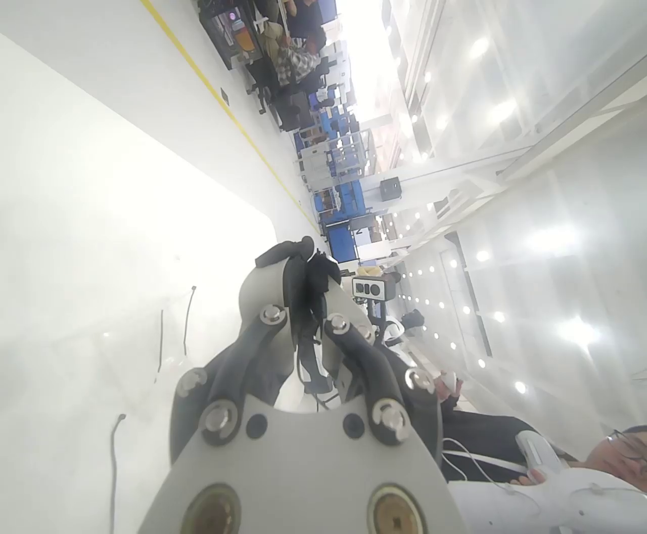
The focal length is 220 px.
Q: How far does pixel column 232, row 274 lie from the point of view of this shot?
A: Somewhere near 0.477 meters.
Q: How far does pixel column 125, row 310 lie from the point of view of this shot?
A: Somewhere near 0.244 meters.
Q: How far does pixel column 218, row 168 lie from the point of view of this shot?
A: Somewhere near 1.843 meters.
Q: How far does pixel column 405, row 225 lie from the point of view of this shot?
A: Somewhere near 7.247 meters.
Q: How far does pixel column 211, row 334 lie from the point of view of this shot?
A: Somewhere near 0.368 meters.
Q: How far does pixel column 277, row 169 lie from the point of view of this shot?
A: Somewhere near 3.530 meters.
